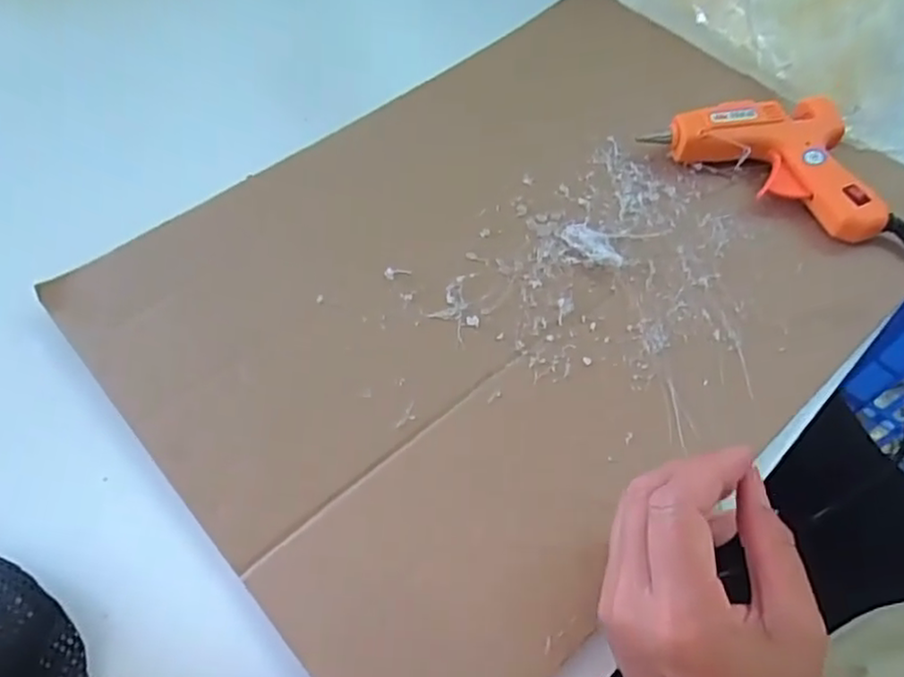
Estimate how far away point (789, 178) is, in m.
0.43
